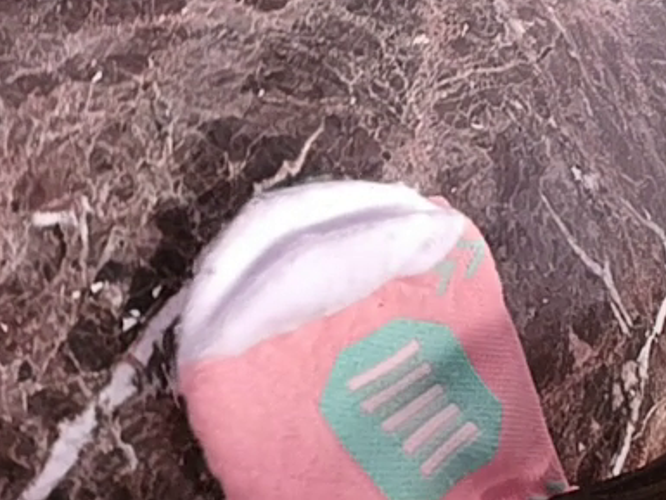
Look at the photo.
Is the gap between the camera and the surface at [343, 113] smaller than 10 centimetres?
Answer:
no
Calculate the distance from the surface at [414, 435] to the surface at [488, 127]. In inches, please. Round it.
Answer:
Around 5 inches.
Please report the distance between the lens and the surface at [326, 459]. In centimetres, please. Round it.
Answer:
The surface at [326, 459] sits about 13 centimetres away.
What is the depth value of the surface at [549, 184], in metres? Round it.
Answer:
It's about 0.23 metres away.
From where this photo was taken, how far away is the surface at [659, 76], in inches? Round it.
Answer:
Roughly 13 inches from the viewpoint.
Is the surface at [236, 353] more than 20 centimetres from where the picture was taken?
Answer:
no
